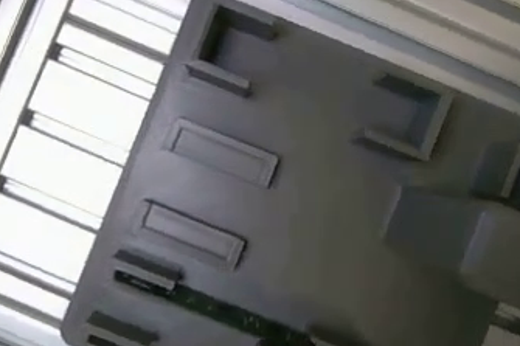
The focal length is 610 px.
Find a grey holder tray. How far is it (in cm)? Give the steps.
Location: (311, 188)
Endpoints: (127, 162), (494, 309)
Span in pixels = √((494 − 127)² + (309 − 162)²) = 395 px
Physical span ≈ 21.7 cm
Depth = focal length × physical span ÷ span in pixels = 610 × 21.7 ÷ 395 = 33.5 cm
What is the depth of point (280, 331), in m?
0.330
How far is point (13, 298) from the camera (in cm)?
33.9
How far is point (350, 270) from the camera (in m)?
0.330
